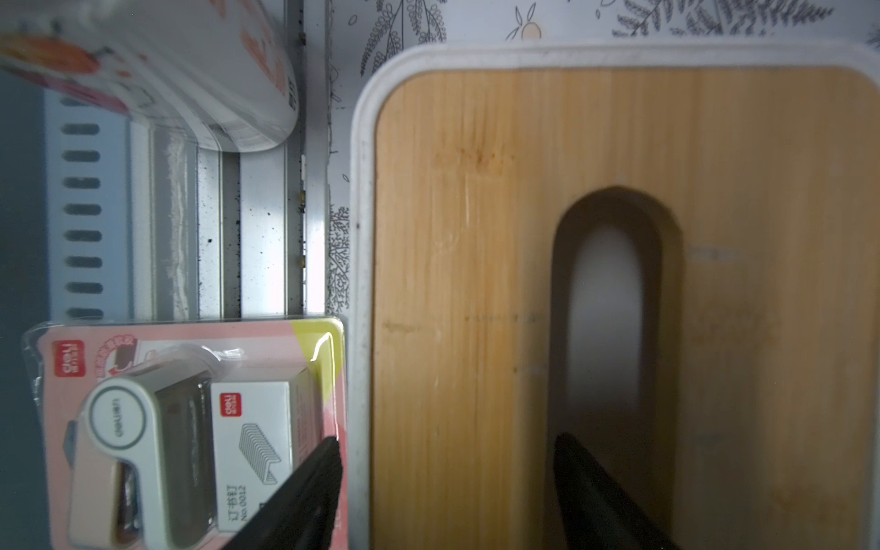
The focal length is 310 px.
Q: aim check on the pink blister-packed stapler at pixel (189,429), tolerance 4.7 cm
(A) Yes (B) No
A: B
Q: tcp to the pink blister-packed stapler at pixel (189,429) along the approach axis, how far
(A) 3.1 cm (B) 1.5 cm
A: B
